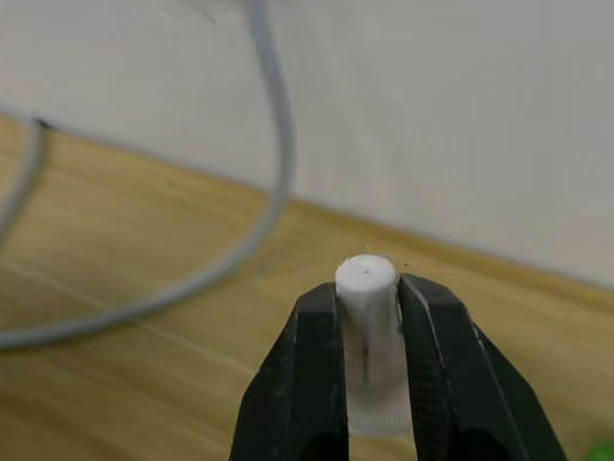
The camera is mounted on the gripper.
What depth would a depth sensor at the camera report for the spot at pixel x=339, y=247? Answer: around 227 mm
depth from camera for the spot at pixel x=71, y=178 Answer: around 300 mm
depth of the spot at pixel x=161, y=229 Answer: around 254 mm
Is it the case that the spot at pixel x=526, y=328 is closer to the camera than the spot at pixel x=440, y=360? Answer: no
